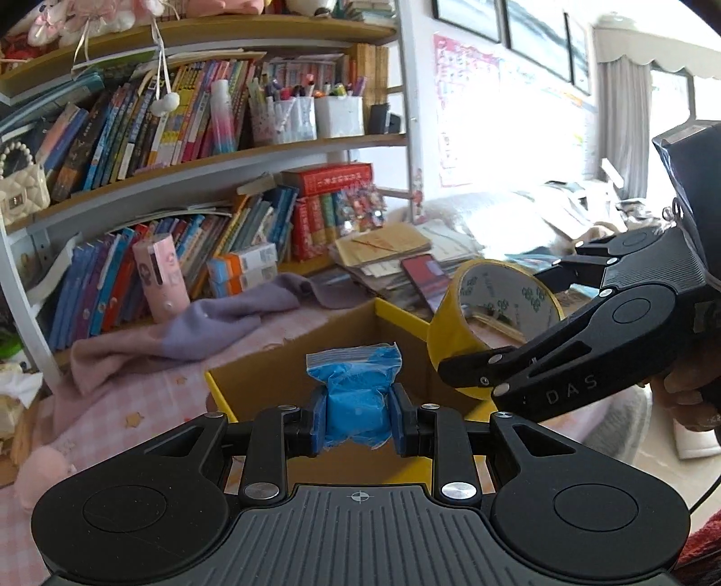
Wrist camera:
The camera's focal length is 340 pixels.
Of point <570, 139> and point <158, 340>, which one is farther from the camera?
Point <570, 139> is the farther one.
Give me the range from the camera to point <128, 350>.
It's about 462mm away.
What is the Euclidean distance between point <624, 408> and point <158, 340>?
Close to 966mm.
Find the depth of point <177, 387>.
Roughly 470mm.
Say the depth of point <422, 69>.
Estimated at 1031mm.
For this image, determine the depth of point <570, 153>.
Around 1986mm.
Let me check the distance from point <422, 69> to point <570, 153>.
Roughly 1664mm.
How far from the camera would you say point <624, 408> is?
Roughly 583mm.
